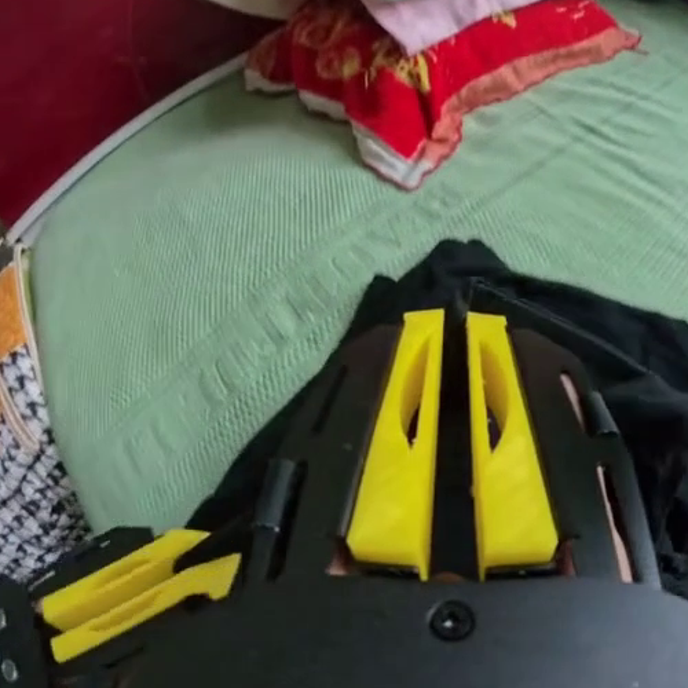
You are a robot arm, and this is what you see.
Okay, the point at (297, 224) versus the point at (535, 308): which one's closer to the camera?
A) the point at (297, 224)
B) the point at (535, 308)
B
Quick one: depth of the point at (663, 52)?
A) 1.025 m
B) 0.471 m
B
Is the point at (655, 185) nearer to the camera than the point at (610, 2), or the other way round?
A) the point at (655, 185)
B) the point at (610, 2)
A
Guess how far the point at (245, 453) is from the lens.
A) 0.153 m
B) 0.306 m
B
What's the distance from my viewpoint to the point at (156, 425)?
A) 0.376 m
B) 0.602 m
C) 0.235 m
A
